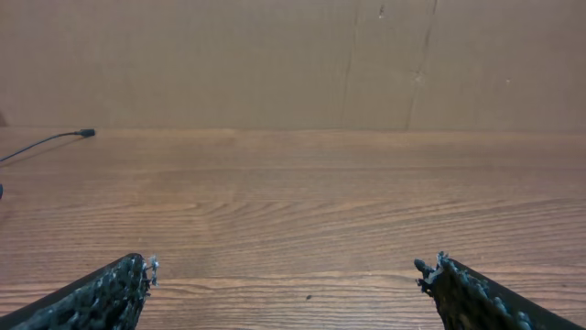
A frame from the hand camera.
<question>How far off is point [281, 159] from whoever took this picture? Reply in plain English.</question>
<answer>Roughly 50.8 centimeters.</answer>
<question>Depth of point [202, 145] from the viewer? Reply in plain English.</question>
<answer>Its depth is about 54.4 centimeters.</answer>
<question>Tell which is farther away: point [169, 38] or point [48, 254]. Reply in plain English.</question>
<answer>Point [169, 38] is more distant.</answer>
